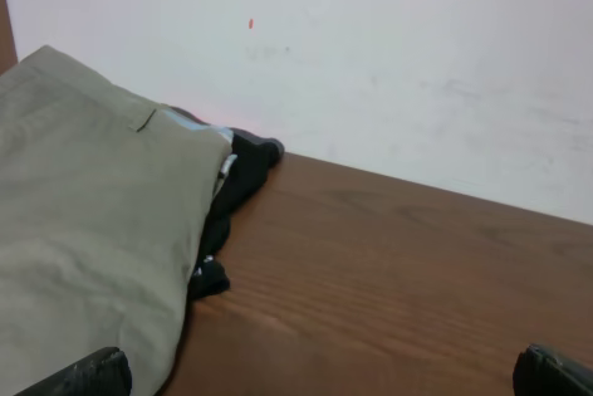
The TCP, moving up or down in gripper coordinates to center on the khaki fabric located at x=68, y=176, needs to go 1.8 inches down.
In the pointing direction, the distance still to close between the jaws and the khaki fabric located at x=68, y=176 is 10.3 inches.
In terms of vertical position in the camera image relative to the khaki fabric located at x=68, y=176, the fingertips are further down.
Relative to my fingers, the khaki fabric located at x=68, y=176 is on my left.
